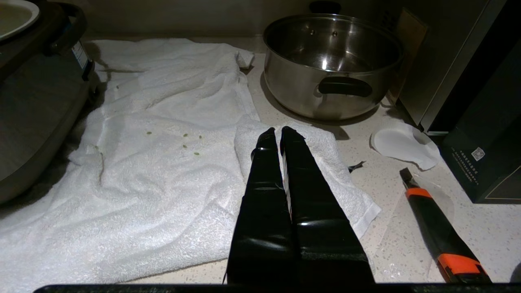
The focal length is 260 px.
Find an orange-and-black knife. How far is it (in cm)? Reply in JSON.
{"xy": [460, 267], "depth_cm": 28.1}
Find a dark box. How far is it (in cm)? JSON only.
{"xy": [482, 143], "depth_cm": 36.3}
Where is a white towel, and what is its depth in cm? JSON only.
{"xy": [131, 221], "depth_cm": 32.1}
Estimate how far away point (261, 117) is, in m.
0.48
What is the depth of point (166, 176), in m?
0.37
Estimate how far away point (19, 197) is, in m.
0.34
